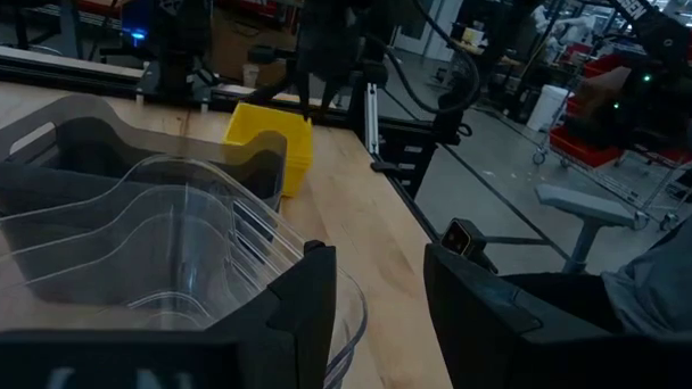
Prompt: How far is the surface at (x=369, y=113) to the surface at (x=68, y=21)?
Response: 246.7 cm

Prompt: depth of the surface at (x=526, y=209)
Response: 275.1 cm

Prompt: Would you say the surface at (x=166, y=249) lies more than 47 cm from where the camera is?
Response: no

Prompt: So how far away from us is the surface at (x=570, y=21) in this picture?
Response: 414.1 cm

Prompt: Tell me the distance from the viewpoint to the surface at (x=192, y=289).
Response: 29.2 cm

